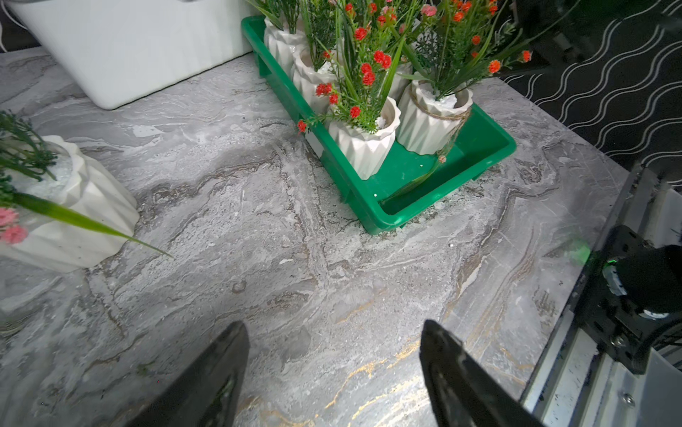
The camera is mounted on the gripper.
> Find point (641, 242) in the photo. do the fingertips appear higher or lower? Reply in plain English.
The fingertips are lower in the photo.
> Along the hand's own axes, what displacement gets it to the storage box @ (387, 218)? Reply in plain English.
In the end effector's frame, the offset from the fingertips to the storage box @ (387, 218) is 5.0 cm right, 3.1 cm down and 14.0 cm forward.
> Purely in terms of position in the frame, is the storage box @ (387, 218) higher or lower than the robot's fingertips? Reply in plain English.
In the frame, the storage box @ (387, 218) appears higher than the robot's fingertips.
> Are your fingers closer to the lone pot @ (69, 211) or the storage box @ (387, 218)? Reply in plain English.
The hand is nearer to either the lone pot @ (69, 211) or the storage box @ (387, 218), and that one is the storage box.
